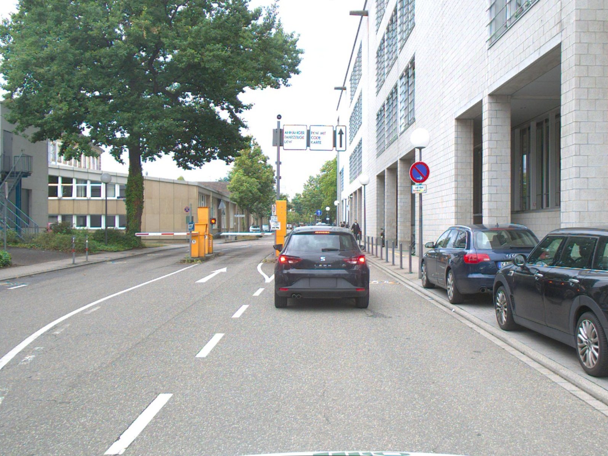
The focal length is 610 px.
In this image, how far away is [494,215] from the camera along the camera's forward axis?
1676cm

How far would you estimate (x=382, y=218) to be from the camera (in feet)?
144

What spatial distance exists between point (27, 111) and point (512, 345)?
96.8 feet

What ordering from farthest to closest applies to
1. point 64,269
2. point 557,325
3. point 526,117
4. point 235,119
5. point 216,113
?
point 216,113, point 235,119, point 64,269, point 526,117, point 557,325

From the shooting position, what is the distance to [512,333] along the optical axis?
334 inches

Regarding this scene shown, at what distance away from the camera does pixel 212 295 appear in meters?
13.1

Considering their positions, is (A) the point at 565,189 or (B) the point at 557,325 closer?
(B) the point at 557,325

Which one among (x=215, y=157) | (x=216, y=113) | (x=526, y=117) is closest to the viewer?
(x=526, y=117)

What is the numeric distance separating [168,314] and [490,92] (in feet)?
35.7

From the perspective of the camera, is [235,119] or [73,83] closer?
[73,83]

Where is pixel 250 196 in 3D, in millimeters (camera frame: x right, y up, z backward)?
(-6048, 3407, -70570)

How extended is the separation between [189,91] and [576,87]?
29.7 meters

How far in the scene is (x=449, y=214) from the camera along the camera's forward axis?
21.5m

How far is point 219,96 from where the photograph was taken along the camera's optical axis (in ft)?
117

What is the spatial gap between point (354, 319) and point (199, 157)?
33307mm

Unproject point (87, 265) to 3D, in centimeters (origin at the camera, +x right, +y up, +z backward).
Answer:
(-832, -137, -2394)

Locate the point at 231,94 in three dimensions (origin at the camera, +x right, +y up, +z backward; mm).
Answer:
(-4229, 7396, -35873)

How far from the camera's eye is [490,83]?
16.6m

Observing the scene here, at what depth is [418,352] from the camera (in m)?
7.46

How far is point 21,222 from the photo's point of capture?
3581 centimetres

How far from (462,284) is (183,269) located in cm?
1223

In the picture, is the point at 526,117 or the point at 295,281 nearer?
the point at 295,281

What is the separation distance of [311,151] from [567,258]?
20.1m
